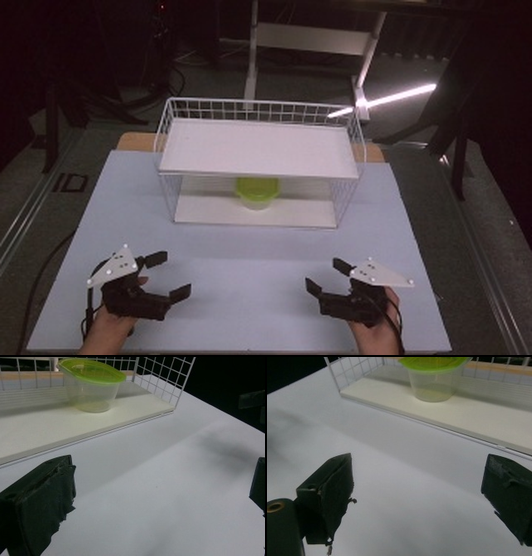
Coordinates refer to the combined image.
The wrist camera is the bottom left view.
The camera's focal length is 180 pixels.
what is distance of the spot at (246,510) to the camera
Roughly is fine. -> 0.24 m
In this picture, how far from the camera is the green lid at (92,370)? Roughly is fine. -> 0.34 m
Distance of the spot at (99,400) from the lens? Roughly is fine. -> 0.31 m
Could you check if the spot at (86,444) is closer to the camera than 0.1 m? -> nope
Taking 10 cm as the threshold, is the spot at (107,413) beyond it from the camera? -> yep
